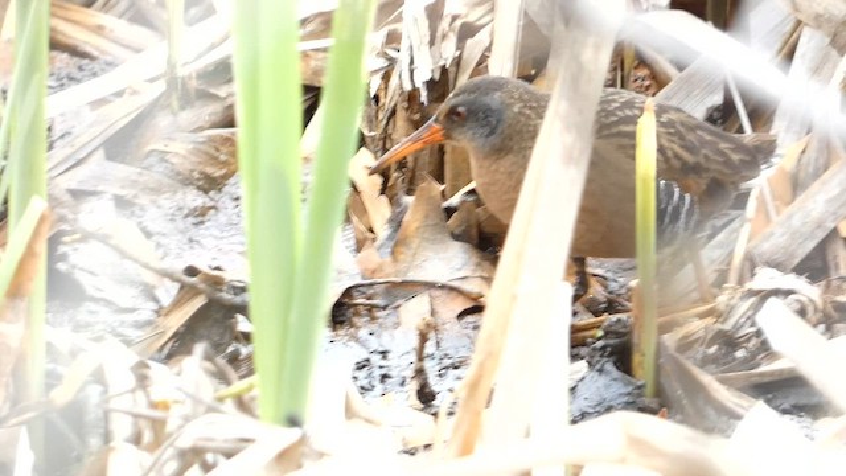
Is pixel <542, 290> or is the bird at <612, 159> the farther one from the camera?
bird at <612, 159>

Give me the range from the camera to pixel <788, 114>. Use m. Just the number.
0.946

What's the depth of pixel <427, 11> in this frame (m)? Just the number.
1.008

Need the farther of the dead brown leaf at <431, 255> and pixel <672, 380> from the camera.
dead brown leaf at <431, 255>

